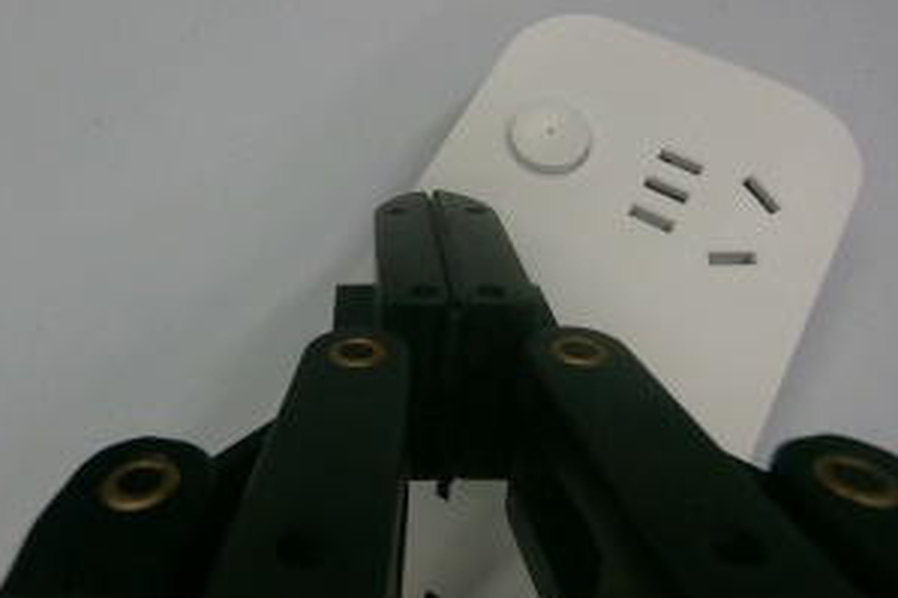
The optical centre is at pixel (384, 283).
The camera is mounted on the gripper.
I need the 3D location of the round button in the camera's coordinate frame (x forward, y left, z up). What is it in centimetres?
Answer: (12.3, -3.1, 2.8)
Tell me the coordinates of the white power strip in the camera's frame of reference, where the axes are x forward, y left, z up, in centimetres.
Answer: (11.9, -5.1, 2.0)
